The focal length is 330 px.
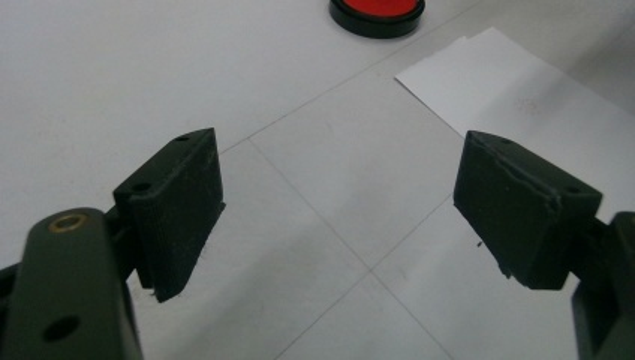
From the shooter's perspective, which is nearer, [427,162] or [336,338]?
[336,338]

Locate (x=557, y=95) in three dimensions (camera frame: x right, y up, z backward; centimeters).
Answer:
(15.5, 5.5, -20.8)

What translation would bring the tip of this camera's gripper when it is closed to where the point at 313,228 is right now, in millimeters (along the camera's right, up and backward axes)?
(-7, -27, -42)

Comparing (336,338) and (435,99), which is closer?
(336,338)

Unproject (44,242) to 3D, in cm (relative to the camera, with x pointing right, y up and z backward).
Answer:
(-5.1, -1.2, -6.1)

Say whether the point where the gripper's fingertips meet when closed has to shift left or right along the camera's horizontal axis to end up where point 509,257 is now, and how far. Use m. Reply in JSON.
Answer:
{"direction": "right", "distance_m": 0.041}

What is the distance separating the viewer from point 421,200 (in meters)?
0.161

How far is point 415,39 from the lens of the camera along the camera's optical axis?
0.229 metres

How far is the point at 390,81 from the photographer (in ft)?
0.671

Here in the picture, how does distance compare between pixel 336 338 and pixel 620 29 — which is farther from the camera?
pixel 620 29

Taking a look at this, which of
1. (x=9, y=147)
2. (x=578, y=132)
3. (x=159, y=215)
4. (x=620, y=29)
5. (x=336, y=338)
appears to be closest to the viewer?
(x=159, y=215)

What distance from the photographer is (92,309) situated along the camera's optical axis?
1.87 inches

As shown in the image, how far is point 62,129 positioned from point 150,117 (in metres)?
0.044

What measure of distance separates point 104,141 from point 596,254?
0.646 feet

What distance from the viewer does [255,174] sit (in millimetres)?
162

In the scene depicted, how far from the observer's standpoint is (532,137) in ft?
0.616

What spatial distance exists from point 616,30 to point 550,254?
288mm

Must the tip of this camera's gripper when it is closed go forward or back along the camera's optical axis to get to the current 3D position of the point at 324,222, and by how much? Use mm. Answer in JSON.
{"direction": "forward", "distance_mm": 43}

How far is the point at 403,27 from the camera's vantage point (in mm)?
222

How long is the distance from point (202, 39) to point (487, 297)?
219 mm

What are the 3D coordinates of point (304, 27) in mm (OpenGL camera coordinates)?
(-9, 107, -228)

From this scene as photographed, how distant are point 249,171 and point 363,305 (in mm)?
82

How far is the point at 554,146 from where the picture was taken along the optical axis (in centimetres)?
18.5

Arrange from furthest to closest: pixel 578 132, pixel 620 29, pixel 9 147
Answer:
pixel 620 29
pixel 578 132
pixel 9 147

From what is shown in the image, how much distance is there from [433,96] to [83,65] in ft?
0.699

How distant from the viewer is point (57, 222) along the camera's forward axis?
0.066 m

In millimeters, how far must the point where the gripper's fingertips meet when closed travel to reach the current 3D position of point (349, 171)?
61
